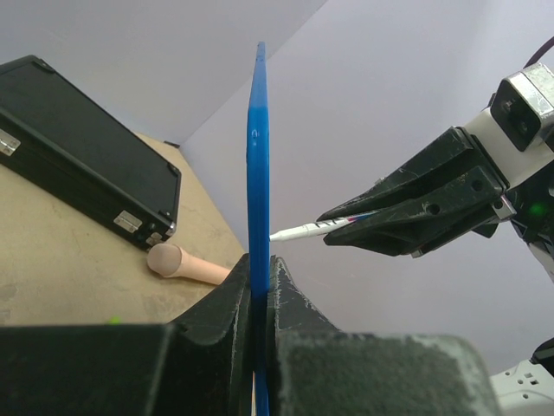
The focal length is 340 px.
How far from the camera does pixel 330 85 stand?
2.746ft

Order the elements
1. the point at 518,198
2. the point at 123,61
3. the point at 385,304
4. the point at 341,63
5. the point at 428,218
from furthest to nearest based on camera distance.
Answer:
the point at 341,63, the point at 385,304, the point at 123,61, the point at 518,198, the point at 428,218

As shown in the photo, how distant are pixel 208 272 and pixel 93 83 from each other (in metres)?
0.436

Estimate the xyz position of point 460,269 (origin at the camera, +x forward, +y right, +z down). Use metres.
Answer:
(0.700, 0.373, 0.124)

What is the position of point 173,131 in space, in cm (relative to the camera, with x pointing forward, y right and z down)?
(89.9, -29.1, -21.2)

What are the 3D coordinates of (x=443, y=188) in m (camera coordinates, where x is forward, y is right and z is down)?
(0.242, 0.116, -0.016)

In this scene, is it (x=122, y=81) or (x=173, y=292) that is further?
(x=122, y=81)

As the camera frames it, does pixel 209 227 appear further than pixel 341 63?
No

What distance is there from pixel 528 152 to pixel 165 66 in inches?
27.61

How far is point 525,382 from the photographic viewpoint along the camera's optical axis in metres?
0.415

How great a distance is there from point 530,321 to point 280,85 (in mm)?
769

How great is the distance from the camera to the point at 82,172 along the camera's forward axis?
1.400 feet

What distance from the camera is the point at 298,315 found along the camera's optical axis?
0.278 ft

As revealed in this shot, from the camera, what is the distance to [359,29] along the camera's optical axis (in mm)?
824

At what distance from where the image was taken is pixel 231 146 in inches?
36.05

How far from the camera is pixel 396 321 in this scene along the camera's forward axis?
73.3 cm

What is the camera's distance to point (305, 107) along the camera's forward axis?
0.853 meters

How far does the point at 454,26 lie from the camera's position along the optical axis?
75.0 cm

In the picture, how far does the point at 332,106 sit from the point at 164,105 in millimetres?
409

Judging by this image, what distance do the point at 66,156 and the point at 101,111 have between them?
18.6cm

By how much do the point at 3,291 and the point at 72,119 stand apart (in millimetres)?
269

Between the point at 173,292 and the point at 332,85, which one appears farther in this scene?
the point at 332,85

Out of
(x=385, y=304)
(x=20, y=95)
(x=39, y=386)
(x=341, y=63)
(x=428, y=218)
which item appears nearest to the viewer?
(x=39, y=386)
